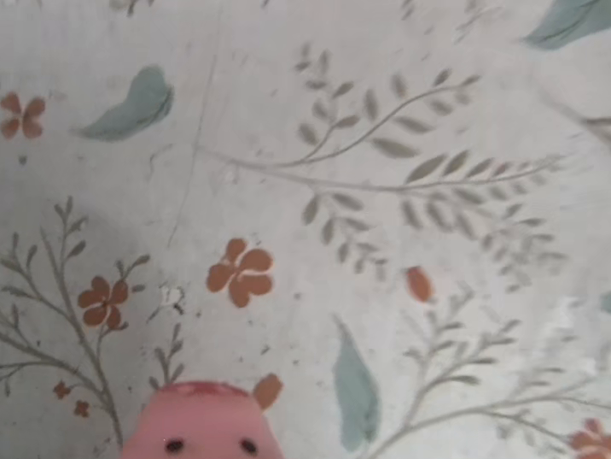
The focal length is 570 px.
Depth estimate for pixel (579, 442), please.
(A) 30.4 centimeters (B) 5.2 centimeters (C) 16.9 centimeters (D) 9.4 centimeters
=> (C)
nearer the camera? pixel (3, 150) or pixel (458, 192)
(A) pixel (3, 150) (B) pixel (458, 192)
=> (A)
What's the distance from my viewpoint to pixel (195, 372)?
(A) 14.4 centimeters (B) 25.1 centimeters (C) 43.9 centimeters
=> (A)
